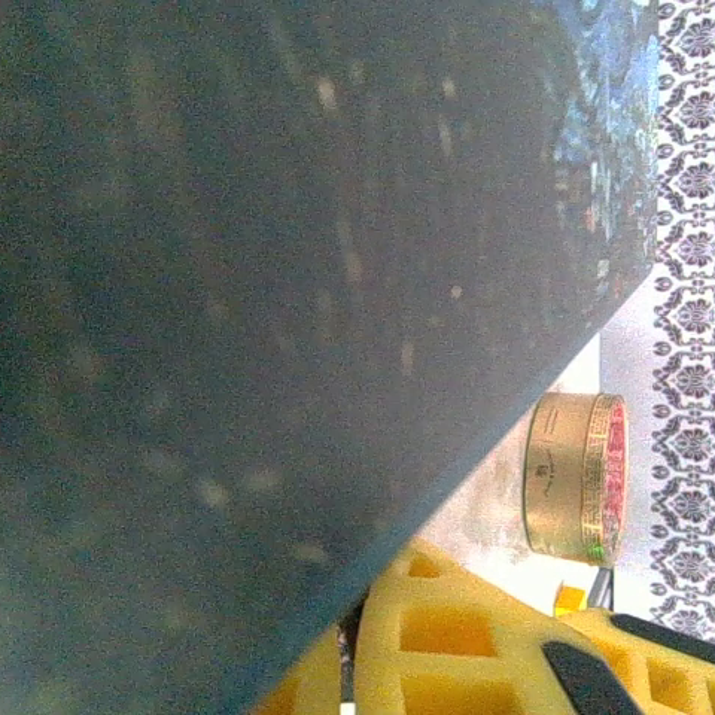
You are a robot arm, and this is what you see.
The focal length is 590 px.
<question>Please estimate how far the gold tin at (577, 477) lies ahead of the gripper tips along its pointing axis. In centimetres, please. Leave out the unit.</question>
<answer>17.5</answer>
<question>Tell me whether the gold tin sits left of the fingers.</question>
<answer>no</answer>
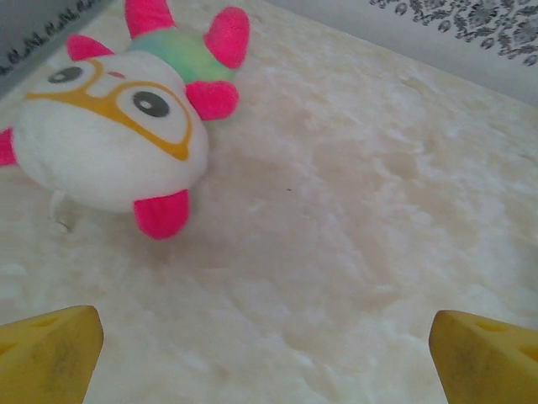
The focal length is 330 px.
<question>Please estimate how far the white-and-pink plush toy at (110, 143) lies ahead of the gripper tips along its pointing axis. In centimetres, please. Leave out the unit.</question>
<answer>11.1</answer>
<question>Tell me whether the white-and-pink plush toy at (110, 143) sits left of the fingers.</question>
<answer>yes</answer>
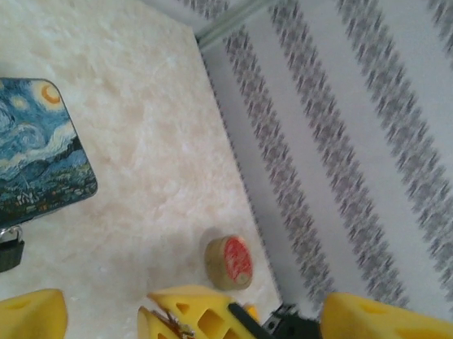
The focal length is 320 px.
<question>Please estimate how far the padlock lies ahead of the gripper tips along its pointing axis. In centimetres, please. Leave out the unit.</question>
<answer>16.5</answer>
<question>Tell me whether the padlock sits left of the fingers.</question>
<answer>yes</answer>
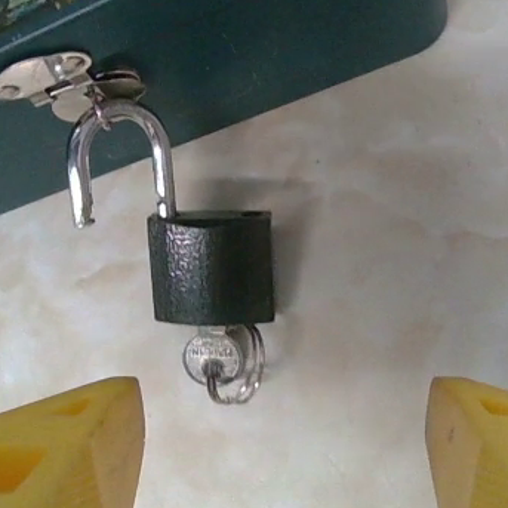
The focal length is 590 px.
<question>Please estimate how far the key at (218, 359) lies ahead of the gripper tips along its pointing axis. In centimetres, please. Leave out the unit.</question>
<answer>4.1</answer>
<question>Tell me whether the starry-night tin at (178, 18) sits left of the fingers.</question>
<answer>yes</answer>
